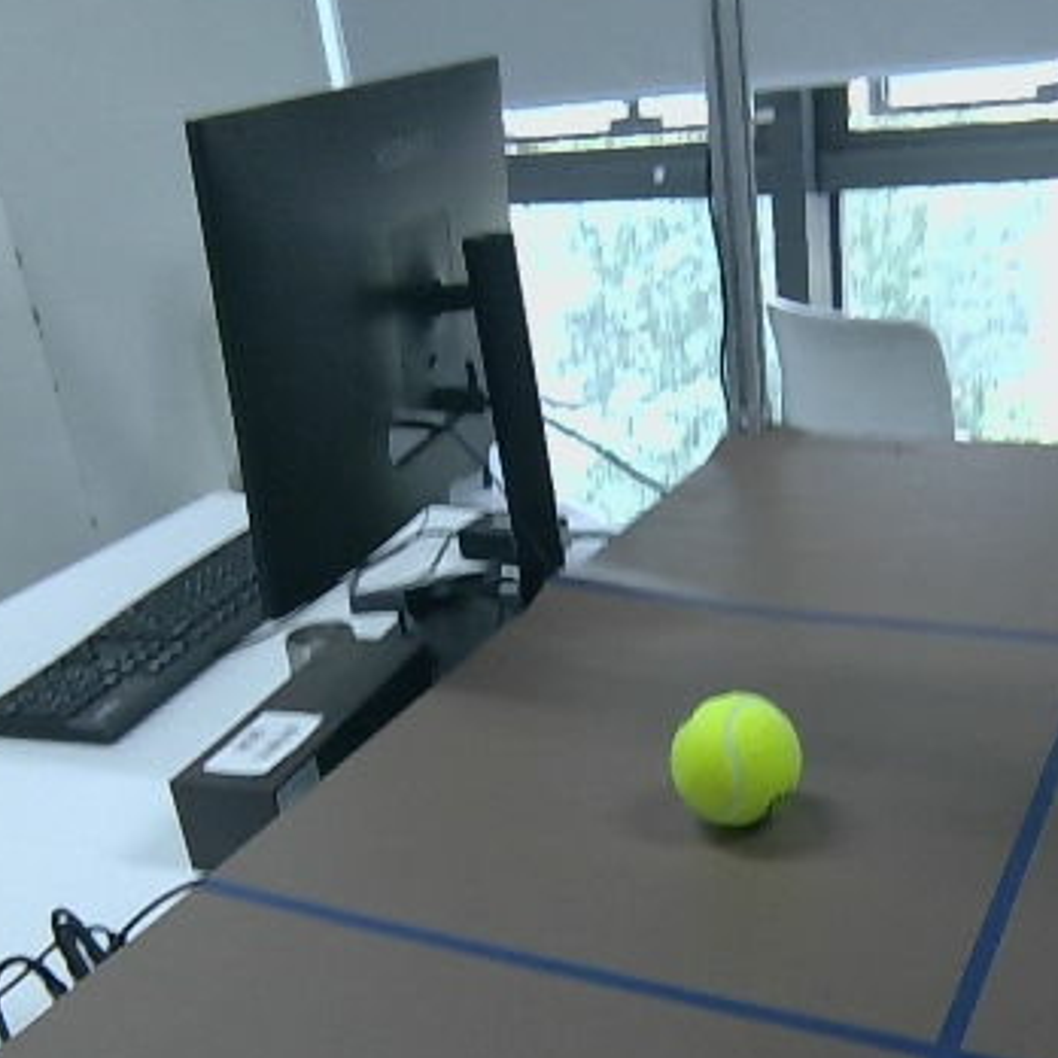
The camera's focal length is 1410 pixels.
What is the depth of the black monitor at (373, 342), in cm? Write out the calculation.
Actual span ≈ 31.5 cm
Edge pixels: (341, 90), (398, 527)
Apparent span = √((398 − 341)² + (527 − 90)²) = 441 px
Depth = focal length × actual span / apparent span = 1410 × 31.5 / 441 = 100.7 cm
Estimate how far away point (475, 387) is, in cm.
122.4
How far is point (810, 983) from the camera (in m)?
0.625
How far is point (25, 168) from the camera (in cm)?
203.3
